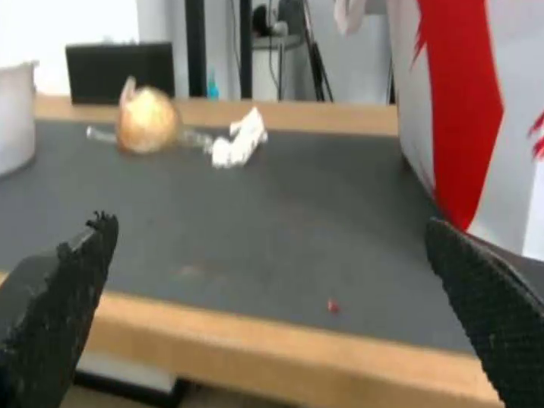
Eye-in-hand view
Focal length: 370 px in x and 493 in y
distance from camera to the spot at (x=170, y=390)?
114.6 cm
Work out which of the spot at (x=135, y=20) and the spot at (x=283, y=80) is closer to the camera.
the spot at (x=135, y=20)
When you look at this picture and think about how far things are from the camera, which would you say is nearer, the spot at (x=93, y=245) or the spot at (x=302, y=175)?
the spot at (x=93, y=245)
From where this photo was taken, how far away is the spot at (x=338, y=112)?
71.1 cm
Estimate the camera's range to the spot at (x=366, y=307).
23.0 cm
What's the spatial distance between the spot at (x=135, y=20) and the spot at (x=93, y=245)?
86.5 cm
